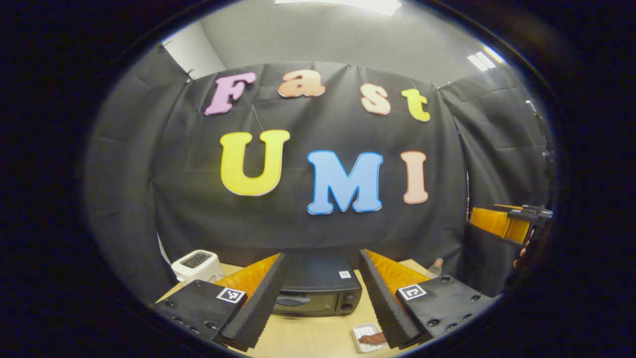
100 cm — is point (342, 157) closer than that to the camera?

Yep

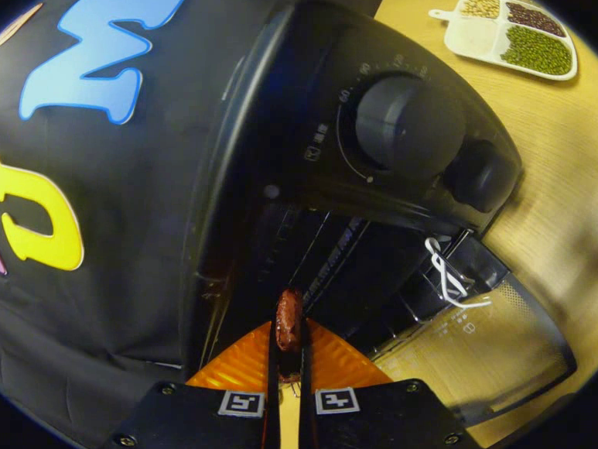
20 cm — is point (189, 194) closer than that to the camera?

Nope

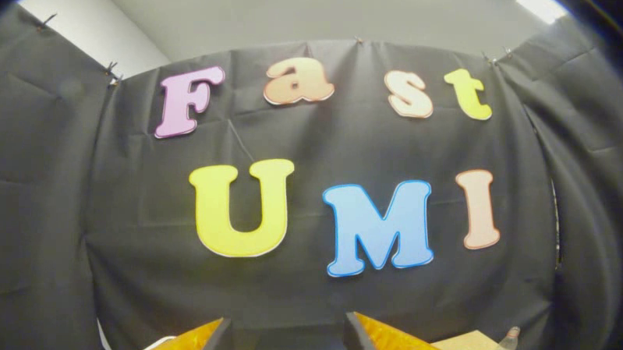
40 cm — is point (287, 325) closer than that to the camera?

Nope

